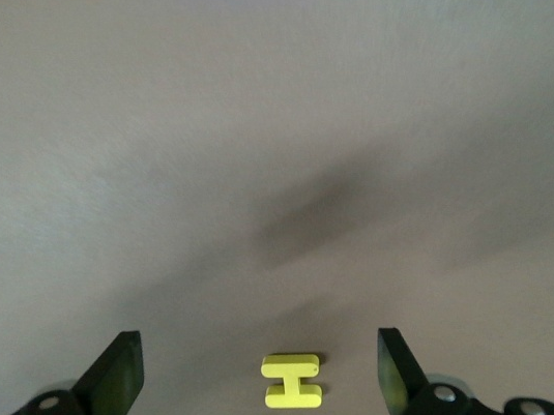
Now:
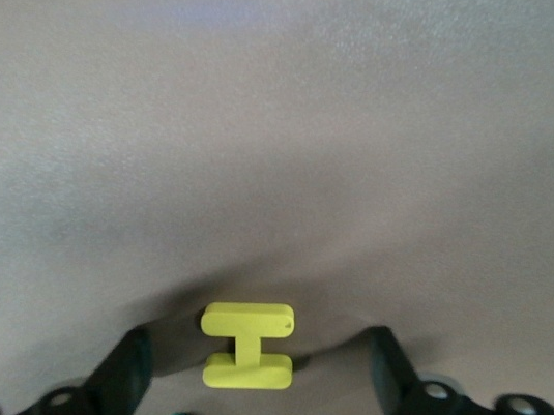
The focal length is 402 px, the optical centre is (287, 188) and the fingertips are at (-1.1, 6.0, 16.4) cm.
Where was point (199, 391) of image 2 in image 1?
[264, 409]
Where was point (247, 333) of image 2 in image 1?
[290, 375]
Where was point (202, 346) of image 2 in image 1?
[263, 382]
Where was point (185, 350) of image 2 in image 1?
[251, 383]
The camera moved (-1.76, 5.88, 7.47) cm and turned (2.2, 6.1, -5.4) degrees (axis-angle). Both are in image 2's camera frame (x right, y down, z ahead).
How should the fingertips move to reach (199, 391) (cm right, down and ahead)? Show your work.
In image 1: (264, 409)
Lens distortion: small
Without the rotation = (264, 409) rotated by (-2.2, -6.1, 5.4) degrees = (197, 428)
Parallax in y = 428 - 391 = 37 px
Pixels from centre = 428 - 188 = 240 px
Depth = (focal length × move down - pixels from centre × move ahead) / parallax = (402 × 5.88 - 240 × 7.47) / 37 = (2363.76 - 1792.8) / 37 = 570.96 / 37 = 15.4 cm
Right of the camera = (x - centre x) × depth / focal length = (199 - 287) × 15.4 / 402 = -3.4 cm
Down from the camera = (y - centre y) × depth / focal length = (391 - 188) × 15.4 / 402 = 7.8 cm
From the fingertips = (right, down, depth) - fingertips = (-3.4, 7.8, 15.4) - (-1.1, 6.0, 16.4) = (-2.3, 1.8, -1.0) cm
Would closing now pinch that exact spot? maybe
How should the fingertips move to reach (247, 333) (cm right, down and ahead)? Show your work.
In image 1: (290, 375)
Lens distortion: small
Without the rotation = (290, 375) rotated by (-2.2, -6.1, 5.4) degrees = (228, 393)
Parallax in y = 393 - 333 = 60 px
Pixels from centre = 393 - 188 = 205 px
Depth = (focal length × move down - pixels from centre × move ahead) / parallax = (402 × 5.88 - 205 × 7.47) / 60 = (2363.76 - 1531.35) / 60 = 832.41 / 60 = 13.9 cm
Right of the camera = (x - centre x) × depth / focal length = (247 - 287) × 13.9 / 402 = -1.4 cm
Down from the camera = (y - centre y) × depth / focal length = (333 - 188) × 13.9 / 402 = 5.0 cm
From the fingertips = (right, down, depth) - fingertips = (-1.4, 5.0, 13.9) - (-1.1, 6.0, 16.4) = (-0.3, -1.0, -2.5) cm
Would closing now pinch that exact spot? maybe
